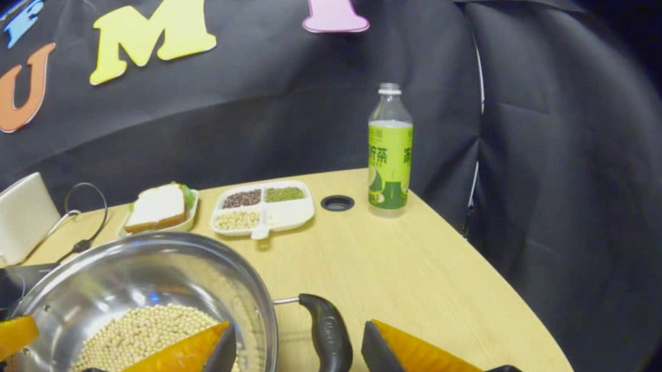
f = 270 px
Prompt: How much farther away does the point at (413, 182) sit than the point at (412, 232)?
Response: Roughly 41.4 cm farther from the camera.

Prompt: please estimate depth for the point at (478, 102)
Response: Around 67.0 cm.

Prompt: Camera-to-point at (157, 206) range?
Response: I'd estimate 38.6 cm.

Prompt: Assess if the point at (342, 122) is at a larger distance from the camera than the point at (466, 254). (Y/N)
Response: Y

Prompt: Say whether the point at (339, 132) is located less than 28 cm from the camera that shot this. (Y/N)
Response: N

